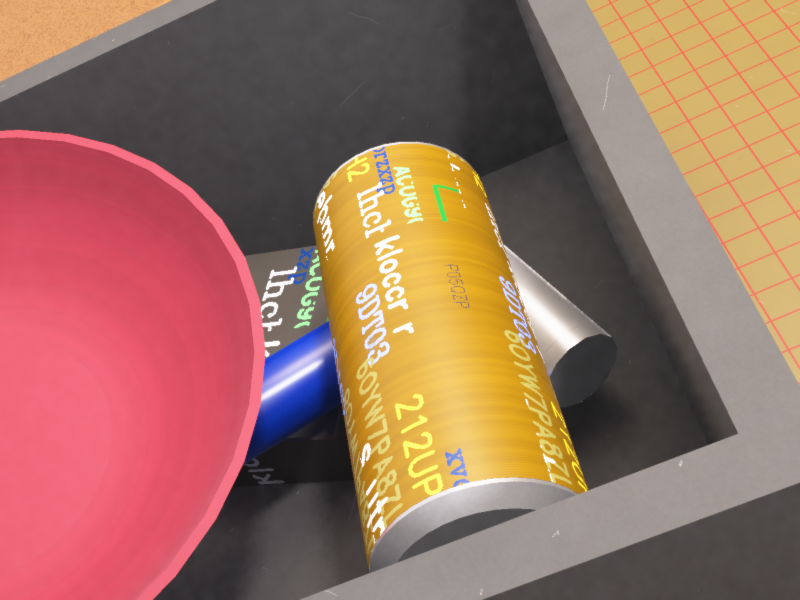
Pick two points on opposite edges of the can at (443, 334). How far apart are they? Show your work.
Real size ~ 5.1 cm
Edge pixels: (337, 372), (524, 307)
Size in the image = sqrt((524 - 337)**2 + (372 - 307)**2) = 198 px
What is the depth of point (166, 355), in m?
0.349
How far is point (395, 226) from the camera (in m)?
0.309
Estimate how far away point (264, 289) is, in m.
0.428
